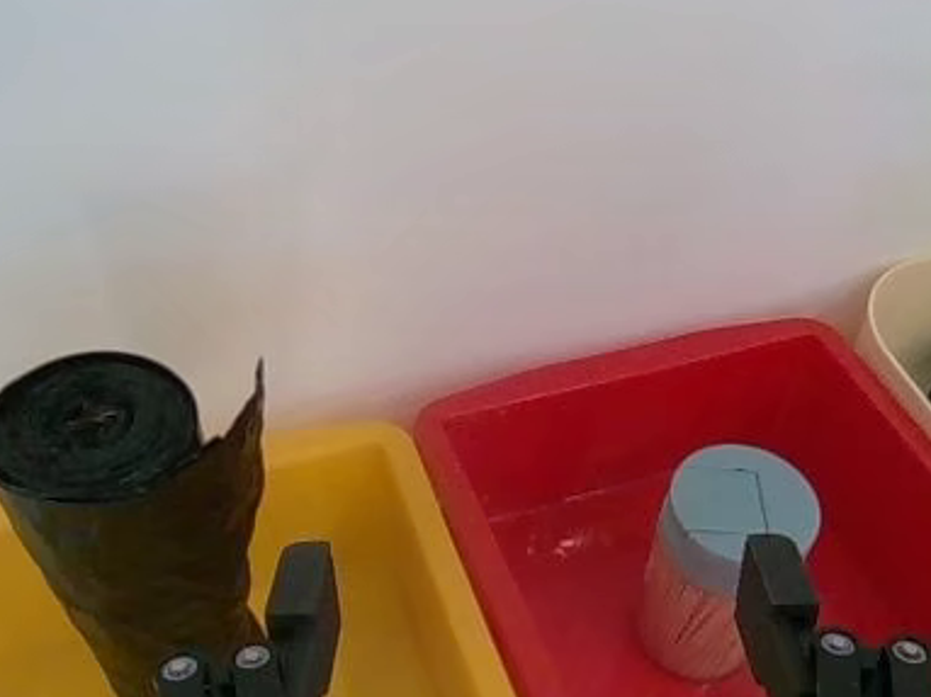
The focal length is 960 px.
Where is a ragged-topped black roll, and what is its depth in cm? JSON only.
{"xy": [125, 518], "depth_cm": 20.2}
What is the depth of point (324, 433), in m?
0.35
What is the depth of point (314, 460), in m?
0.34
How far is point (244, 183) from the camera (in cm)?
27.8
